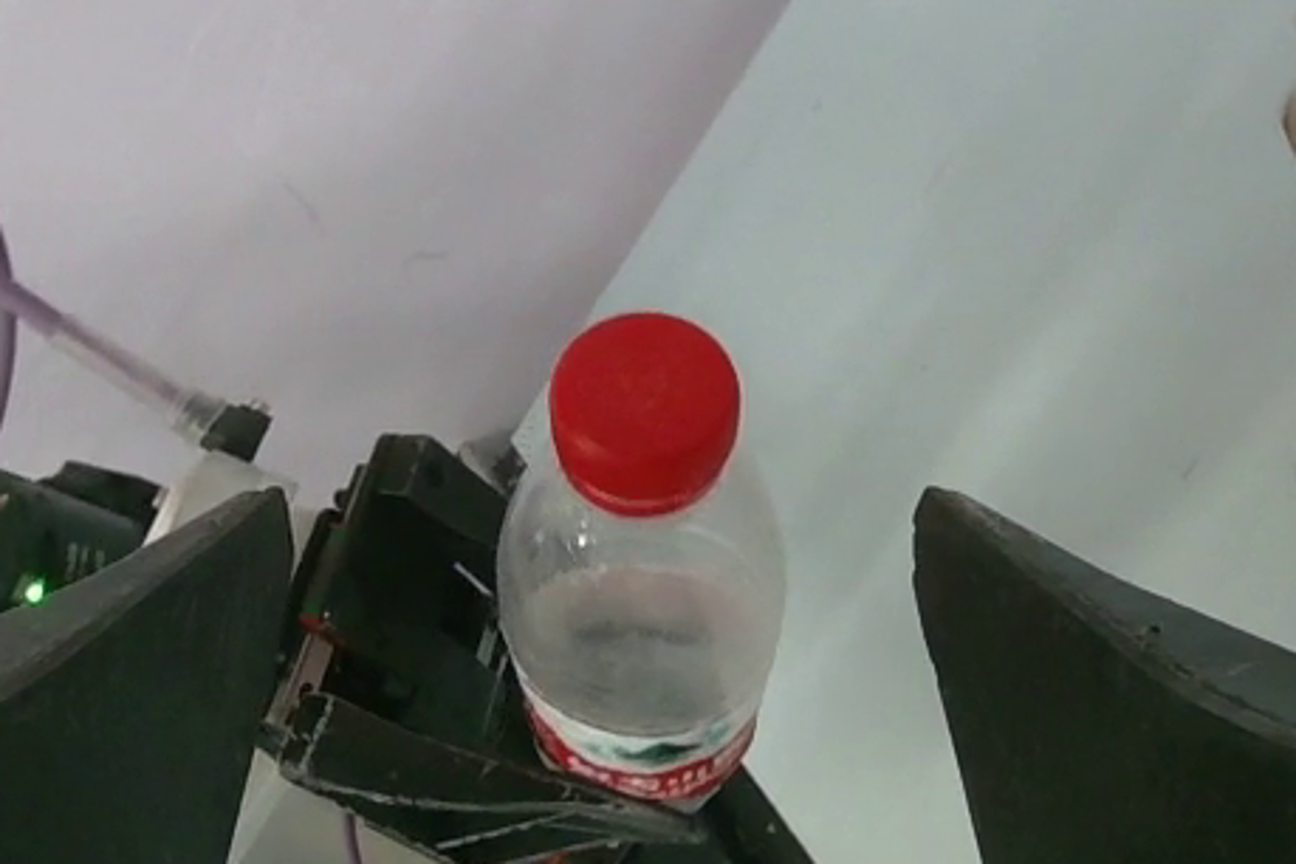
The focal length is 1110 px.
Query: Is the red cap near <642, 396>'s width under 1 cm?
Result: no
Query: What's nearer the camera in this picture, the red cap near <642, 396> or the bottle near <642, 549>?
Result: the red cap
